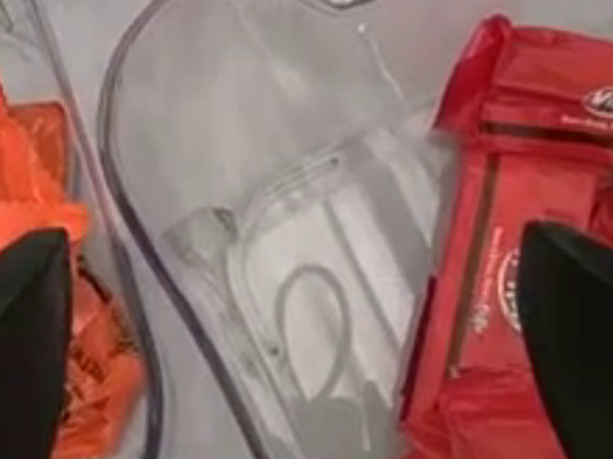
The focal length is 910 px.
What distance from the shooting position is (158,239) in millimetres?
251

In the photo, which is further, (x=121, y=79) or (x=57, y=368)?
(x=121, y=79)

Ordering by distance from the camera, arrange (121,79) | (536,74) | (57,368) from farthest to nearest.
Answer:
(121,79), (536,74), (57,368)

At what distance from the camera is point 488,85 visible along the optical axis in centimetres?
23.4

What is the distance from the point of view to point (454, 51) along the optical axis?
26.4cm

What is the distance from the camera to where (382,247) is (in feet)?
0.825

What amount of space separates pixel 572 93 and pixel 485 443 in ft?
0.287

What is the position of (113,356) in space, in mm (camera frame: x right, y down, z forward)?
(-48, 31, 224)

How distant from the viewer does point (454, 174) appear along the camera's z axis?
0.256 m

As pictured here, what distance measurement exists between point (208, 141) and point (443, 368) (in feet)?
0.297

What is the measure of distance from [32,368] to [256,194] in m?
0.170

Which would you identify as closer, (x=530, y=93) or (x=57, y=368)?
(x=57, y=368)

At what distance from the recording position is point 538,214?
22.9 cm

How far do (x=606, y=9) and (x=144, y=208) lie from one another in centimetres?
14.5

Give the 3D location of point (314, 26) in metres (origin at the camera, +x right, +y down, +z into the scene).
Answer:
(0.002, -0.060, 0.267)

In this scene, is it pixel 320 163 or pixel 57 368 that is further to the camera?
pixel 320 163

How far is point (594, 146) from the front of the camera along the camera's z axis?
0.234 metres

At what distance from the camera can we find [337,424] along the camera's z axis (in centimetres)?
24.1

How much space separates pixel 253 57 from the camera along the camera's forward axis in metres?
0.264

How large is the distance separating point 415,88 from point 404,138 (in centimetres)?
1.6

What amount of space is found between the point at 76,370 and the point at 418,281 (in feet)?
0.302

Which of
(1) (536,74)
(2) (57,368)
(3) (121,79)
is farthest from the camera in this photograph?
(3) (121,79)

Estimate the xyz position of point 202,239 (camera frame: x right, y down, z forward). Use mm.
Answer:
(-29, 2, 251)
